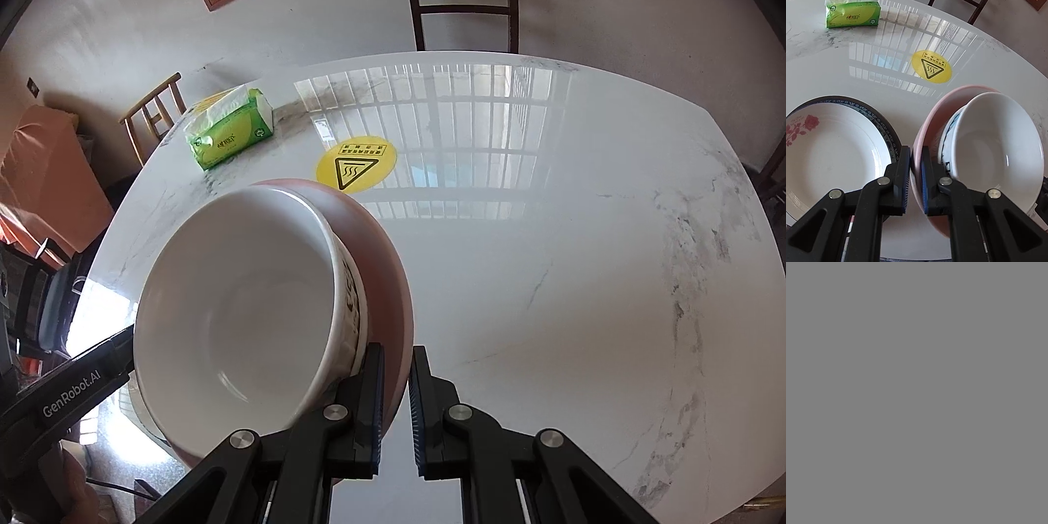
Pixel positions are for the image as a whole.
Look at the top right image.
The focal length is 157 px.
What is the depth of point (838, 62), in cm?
27.6
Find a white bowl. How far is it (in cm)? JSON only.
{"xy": [998, 144], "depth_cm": 15.5}
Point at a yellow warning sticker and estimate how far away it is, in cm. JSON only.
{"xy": [931, 67], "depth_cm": 34.6}
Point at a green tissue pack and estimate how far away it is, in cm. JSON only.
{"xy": [853, 17], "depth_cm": 30.1}
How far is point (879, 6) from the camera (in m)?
0.311
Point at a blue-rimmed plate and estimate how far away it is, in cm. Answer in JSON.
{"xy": [877, 115], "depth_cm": 22.3}
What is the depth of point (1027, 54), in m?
1.158
